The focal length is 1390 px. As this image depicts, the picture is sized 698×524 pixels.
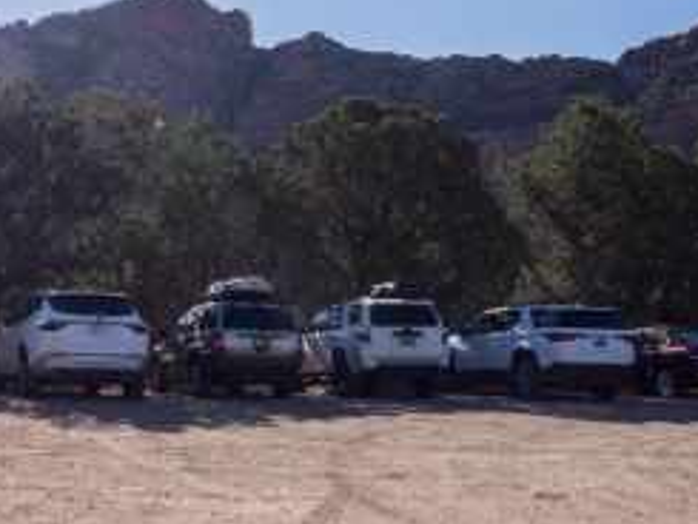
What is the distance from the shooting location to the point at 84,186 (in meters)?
29.9

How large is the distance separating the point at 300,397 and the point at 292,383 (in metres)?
0.49

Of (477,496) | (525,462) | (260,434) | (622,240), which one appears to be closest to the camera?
(477,496)

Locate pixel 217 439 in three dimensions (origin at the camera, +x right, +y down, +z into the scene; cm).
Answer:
(-159, 216, 1674)

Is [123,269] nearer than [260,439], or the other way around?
[260,439]

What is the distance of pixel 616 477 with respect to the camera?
43.4 feet

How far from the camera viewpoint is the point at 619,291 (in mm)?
34832

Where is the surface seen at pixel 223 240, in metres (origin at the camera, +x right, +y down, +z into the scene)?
(-3.28, -0.55, 36.33)

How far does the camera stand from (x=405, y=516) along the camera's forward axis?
10613 mm

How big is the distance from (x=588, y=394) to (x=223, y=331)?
7.71 meters

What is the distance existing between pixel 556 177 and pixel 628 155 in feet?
5.97

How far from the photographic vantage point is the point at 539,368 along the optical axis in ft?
79.3

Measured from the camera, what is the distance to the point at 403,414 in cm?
2123

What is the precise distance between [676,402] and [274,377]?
7129 mm

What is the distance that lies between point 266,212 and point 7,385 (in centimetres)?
1203

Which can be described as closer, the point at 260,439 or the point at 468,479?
the point at 468,479

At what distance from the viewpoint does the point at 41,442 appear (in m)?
16.0

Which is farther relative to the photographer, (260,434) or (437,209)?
(437,209)

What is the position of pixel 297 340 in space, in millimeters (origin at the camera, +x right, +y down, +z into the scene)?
(-911, 1392, 24585)

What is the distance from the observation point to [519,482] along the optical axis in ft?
41.8

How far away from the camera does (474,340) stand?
26351 millimetres

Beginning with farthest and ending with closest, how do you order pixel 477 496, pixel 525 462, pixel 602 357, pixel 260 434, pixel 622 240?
1. pixel 622 240
2. pixel 602 357
3. pixel 260 434
4. pixel 525 462
5. pixel 477 496

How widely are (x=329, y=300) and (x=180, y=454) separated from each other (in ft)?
74.4
